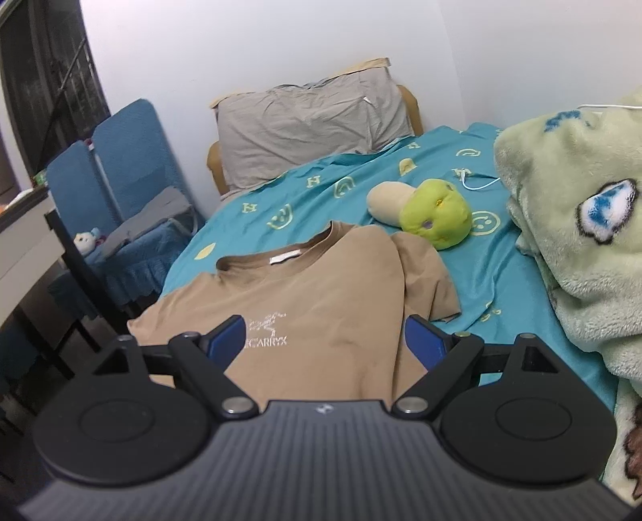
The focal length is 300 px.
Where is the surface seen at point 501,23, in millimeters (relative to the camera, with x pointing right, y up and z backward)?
(549, 718, -613)

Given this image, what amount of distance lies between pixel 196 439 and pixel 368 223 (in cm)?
50.7

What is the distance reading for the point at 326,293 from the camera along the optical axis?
0.380m

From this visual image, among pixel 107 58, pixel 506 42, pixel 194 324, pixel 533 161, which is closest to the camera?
pixel 533 161

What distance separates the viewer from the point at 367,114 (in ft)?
2.962

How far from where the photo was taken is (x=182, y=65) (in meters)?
0.956

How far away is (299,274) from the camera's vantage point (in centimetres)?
43.3

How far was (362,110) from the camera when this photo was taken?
900mm

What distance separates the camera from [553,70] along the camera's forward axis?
20.90 inches

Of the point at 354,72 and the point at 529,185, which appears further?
the point at 354,72

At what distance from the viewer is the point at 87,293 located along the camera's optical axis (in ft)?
2.127

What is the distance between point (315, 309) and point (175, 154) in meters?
1.114

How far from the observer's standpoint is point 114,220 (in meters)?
1.142

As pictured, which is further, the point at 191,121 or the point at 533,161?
the point at 191,121

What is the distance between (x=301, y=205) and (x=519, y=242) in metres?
0.457

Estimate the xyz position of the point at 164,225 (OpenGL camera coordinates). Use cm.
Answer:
(-55.3, 8.9, -91.2)

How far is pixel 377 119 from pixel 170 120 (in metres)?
0.854
